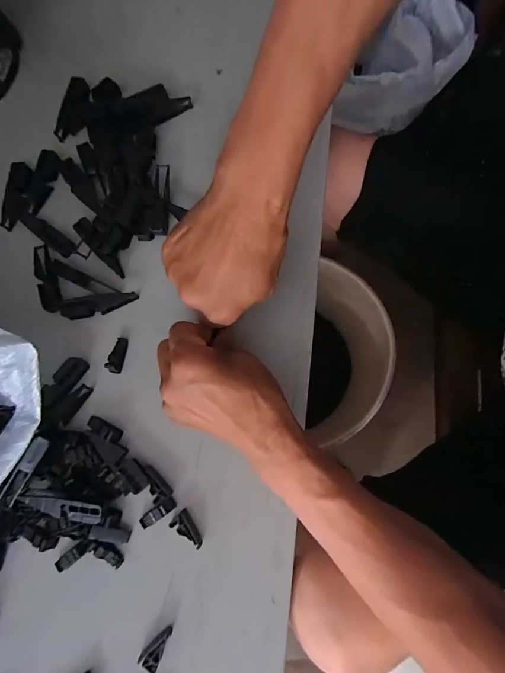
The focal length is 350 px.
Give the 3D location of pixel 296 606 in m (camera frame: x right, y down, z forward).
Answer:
(0.033, 0.202, 0.264)

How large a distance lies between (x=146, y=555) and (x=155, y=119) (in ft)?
1.28

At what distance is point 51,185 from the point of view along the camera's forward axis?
1.105ft

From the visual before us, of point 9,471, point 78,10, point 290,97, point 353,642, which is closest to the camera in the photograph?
point 290,97

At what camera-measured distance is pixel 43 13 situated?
372 millimetres

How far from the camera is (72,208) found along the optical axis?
0.33m

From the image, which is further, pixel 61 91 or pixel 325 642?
pixel 61 91

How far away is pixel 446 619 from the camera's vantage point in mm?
198

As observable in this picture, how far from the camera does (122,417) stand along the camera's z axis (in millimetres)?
301

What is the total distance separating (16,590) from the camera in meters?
0.28

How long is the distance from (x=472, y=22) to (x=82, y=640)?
0.91 m

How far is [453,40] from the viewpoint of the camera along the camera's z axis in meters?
0.60

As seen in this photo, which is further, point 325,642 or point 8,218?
point 8,218

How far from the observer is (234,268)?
0.756 feet

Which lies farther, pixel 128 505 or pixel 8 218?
pixel 8 218

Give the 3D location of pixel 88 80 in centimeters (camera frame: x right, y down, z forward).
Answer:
(-16.4, -25.6, 35.3)

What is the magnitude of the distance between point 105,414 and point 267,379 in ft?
0.49

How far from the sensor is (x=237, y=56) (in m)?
0.36

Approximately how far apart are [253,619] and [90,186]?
38.8cm

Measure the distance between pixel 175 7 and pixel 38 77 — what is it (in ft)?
0.54

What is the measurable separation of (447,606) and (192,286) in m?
0.24

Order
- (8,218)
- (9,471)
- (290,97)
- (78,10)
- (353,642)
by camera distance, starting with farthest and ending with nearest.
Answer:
(78,10)
(8,218)
(9,471)
(353,642)
(290,97)

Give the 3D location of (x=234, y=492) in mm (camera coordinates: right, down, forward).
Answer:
(-15, 127, 288)
